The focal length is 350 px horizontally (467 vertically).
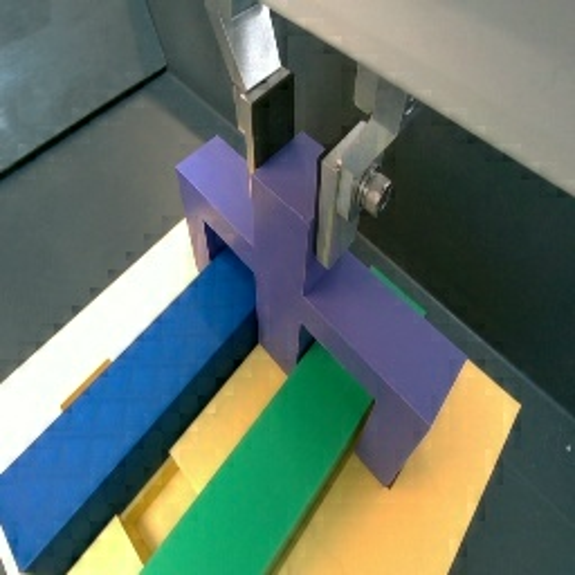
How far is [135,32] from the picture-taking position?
0.429 metres

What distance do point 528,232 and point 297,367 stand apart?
0.551 ft

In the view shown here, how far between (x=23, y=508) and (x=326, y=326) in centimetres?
14.6

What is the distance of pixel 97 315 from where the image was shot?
227 millimetres

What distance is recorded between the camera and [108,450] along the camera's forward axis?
0.535ft

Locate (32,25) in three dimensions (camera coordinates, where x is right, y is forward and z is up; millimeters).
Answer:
(-271, 380, 214)

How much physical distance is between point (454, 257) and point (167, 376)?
21.7 cm

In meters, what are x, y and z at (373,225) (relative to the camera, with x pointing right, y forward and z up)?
(0.083, 0.312, 0.041)

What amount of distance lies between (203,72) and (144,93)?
0.280 ft

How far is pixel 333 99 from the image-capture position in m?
0.286

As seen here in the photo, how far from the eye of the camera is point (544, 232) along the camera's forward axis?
8.52 inches

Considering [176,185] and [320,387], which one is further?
[176,185]

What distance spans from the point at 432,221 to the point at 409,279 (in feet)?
0.150

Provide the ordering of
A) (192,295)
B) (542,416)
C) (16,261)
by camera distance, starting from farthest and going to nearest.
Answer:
(16,261) > (542,416) > (192,295)

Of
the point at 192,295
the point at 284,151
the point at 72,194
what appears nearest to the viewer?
the point at 284,151

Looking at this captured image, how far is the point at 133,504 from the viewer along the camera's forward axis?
0.616 feet

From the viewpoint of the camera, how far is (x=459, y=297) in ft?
0.907

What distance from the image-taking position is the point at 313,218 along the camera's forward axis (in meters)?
0.135

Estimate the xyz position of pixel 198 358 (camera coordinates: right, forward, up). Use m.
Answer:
(-0.043, 0.183, -0.028)

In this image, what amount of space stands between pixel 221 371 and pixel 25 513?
0.324ft

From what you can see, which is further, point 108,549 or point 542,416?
point 542,416

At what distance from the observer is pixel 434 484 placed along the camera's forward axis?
180mm

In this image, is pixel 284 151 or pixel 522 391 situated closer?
pixel 284 151
